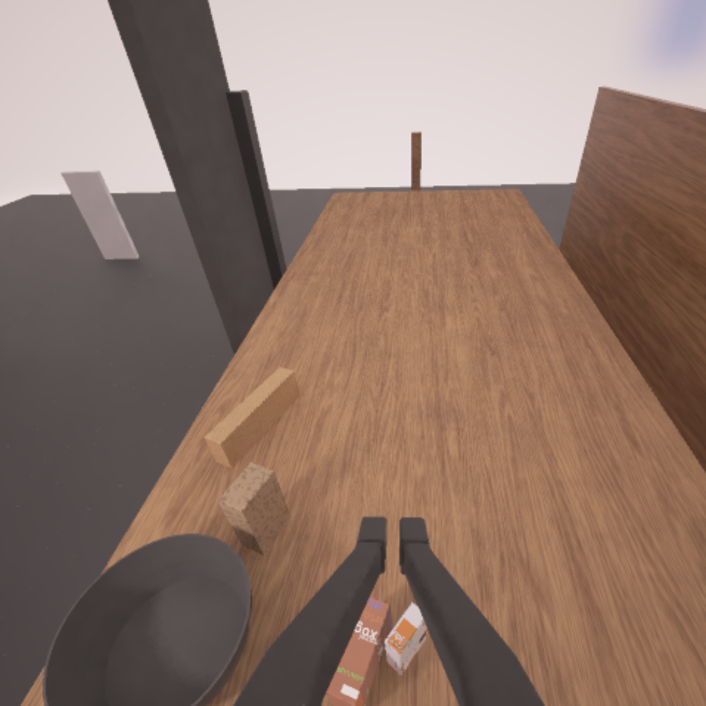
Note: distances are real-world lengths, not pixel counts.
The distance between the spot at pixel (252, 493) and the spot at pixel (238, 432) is 13.5 centimeters.
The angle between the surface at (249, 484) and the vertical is 89°.
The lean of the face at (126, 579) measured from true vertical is 16°.
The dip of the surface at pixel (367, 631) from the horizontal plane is 0°.
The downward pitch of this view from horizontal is 35°.
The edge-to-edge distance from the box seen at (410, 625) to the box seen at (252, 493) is 15.1 centimeters.
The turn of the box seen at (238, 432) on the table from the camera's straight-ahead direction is 33°.
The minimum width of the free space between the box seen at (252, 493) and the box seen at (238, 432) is 8.0 centimeters.
